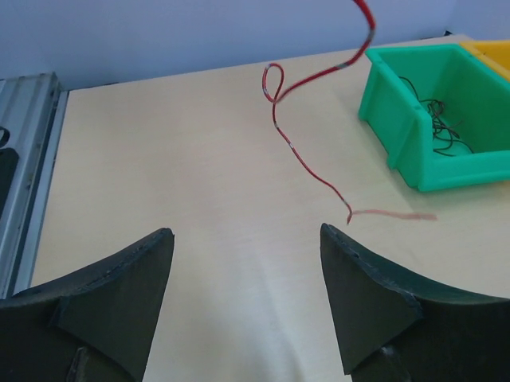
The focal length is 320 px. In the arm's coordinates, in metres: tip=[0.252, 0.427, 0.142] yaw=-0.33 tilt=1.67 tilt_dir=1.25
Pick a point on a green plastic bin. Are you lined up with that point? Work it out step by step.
Green plastic bin: pixel (445, 73)
Going straight down, the gripper lands at: (248, 335)
Gap right in the image: about 0.242 m
Gap up in the image: about 0.290 m
Image right, in the arm's axes = (cos(yaw), sin(yaw)) = (cos(-0.33), sin(-0.33)) = (0.946, -0.324)
Image up, in the arm's axes = (-sin(yaw), cos(yaw)) = (0.324, 0.946)
Move = gap right * image right + gap up * image up = 0.242 * (0.946, -0.324) + 0.290 * (0.324, 0.946) = (0.323, 0.196) m
New position = tip + move = (0.252, 0.427) + (0.323, 0.196) = (0.575, 0.623) m
Distance to move = sqrt(0.323^2 + 0.196^2) = 0.378 m
Lined up (within 0.02 m)? 0.378 >= 0.02, so no
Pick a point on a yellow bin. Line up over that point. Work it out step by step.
Yellow bin: pixel (496, 51)
Going straight down, the gripper lands at: (248, 335)
Gap right in the image: about 0.305 m
Gap up in the image: about 0.305 m
Image right, in the arm's axes = (cos(yaw), sin(yaw)) = (cos(-0.33), sin(-0.33)) = (0.946, -0.324)
Image up, in the arm's axes = (-sin(yaw), cos(yaw)) = (0.324, 0.946)
Move = gap right * image right + gap up * image up = 0.305 * (0.946, -0.324) + 0.305 * (0.324, 0.946) = (0.387, 0.190) m
New position = tip + move = (0.252, 0.427) + (0.387, 0.190) = (0.639, 0.617) m
Distance to move = sqrt(0.387^2 + 0.190^2) = 0.431 m
Already lined up (within 0.02 m)? 0.431 >= 0.02, so no
